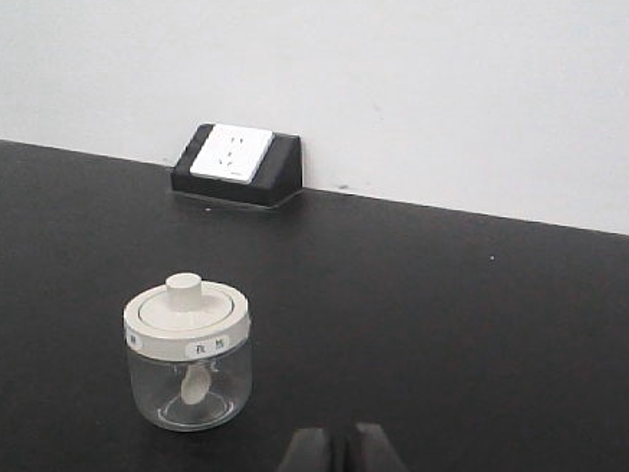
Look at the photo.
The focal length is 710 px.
the jar est. width (mm)	77
line length the round knob at 183,288 to the wall socket at 231,156 (mm)	481
